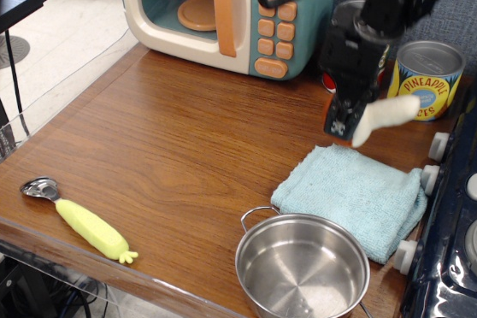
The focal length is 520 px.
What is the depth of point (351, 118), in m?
0.44
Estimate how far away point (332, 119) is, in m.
0.46
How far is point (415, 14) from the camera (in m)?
0.38
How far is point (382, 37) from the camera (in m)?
0.39
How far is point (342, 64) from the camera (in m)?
0.42
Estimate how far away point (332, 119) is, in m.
0.46
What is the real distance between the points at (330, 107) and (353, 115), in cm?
2.1
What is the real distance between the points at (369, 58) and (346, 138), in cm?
8.1
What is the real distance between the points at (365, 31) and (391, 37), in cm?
2.0
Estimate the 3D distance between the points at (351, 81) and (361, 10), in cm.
5.7
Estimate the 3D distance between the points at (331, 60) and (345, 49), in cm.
1.7
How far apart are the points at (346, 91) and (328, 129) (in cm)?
6.0
